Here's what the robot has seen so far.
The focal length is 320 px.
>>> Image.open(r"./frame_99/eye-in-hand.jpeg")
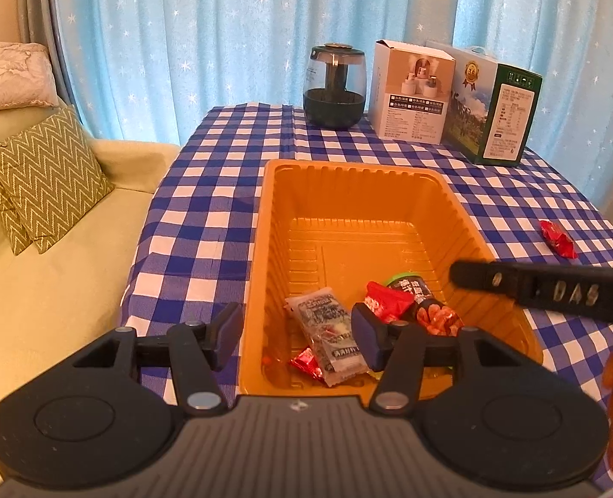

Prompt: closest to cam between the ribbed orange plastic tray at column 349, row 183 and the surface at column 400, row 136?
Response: Should be the ribbed orange plastic tray at column 349, row 183.

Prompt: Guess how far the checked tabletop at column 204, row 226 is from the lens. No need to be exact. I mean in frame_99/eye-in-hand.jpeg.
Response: It's 360 millimeters away.

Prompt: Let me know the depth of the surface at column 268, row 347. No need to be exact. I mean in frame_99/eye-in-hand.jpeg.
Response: About 204 millimeters.

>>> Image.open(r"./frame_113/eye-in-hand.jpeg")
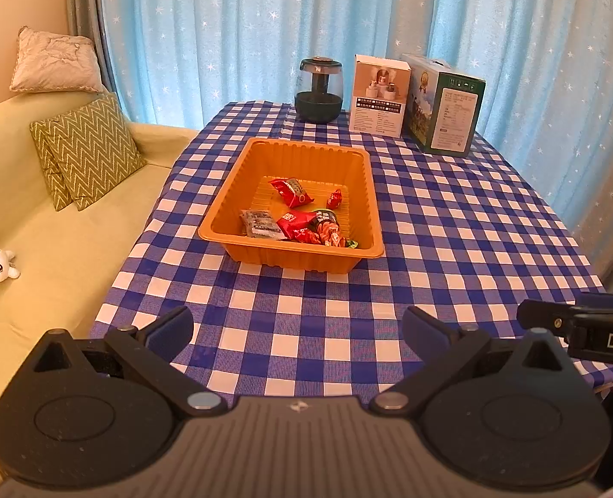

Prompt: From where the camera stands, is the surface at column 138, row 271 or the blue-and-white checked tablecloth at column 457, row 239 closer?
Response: Should be the surface at column 138, row 271.

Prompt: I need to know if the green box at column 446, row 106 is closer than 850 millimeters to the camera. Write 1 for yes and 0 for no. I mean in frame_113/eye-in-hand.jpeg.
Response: 1

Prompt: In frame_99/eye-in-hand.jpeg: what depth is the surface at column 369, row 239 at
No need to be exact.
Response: Close to 364 millimeters.

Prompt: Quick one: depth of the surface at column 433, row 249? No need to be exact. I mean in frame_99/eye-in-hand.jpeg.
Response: I'd estimate 342 millimeters.

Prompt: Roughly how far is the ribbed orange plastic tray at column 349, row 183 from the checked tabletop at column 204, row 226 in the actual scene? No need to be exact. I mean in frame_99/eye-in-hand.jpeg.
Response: It comes to 177 millimeters.

